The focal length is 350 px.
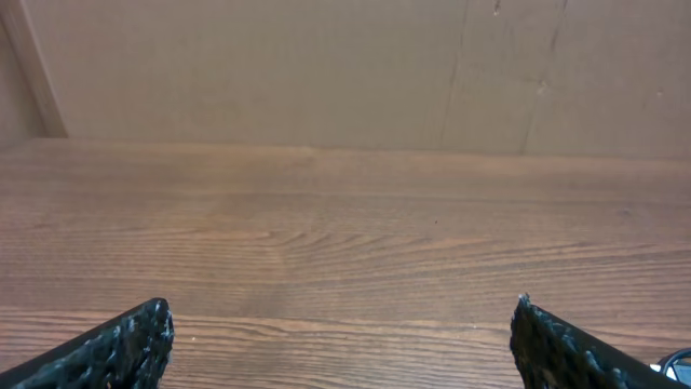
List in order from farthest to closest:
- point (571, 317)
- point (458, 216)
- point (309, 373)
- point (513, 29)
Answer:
point (513, 29) > point (458, 216) > point (571, 317) > point (309, 373)

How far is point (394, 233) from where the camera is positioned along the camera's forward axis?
40.7 cm

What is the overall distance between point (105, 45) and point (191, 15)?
0.513 feet

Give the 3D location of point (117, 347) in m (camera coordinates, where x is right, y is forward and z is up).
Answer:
(-0.048, 0.073, -0.032)

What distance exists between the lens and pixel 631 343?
0.285 m

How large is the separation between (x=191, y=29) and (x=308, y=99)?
20.7 centimetres

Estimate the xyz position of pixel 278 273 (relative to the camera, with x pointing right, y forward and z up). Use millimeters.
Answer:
(-68, 346, -78)

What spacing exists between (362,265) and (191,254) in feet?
0.587

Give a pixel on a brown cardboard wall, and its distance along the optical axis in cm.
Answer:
[346, 65], 56.0 cm

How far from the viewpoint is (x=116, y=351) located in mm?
72

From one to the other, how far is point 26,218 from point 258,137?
0.336m

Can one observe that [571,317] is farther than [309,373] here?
Yes

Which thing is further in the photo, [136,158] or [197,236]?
[136,158]

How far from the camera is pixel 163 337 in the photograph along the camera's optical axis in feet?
0.299

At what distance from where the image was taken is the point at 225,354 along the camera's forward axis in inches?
10.56

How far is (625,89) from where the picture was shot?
56.6 centimetres

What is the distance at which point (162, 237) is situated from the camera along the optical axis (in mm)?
391

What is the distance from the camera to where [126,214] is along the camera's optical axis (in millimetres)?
427
